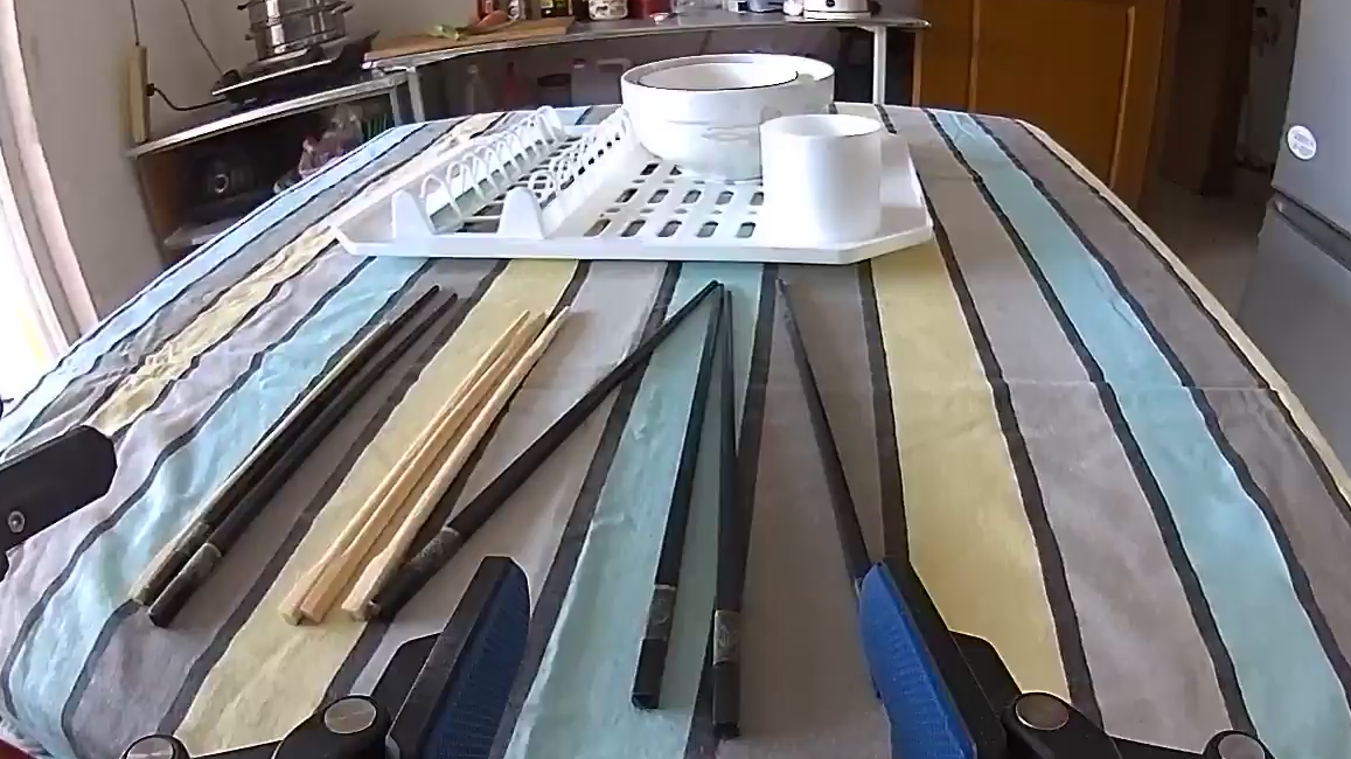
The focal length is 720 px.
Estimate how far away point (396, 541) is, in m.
0.22
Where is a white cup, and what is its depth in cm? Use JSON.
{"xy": [822, 165], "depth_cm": 36.0}
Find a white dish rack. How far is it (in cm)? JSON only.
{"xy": [608, 207], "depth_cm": 46.4}
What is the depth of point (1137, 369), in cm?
29.2
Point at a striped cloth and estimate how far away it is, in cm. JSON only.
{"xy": [1107, 492], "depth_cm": 23.1}
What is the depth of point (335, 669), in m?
0.18
